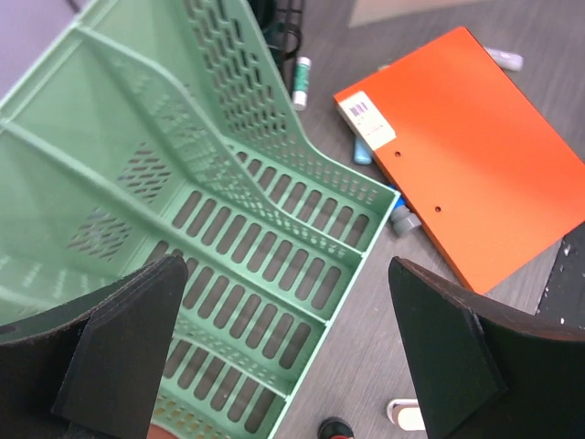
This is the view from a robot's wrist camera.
more distant of point (87,156) / point (61,376):
point (87,156)
distance between point (478,327) and point (87,156) (cm):
32.0
camera-to-point (227,88) distance (cm):
37.5
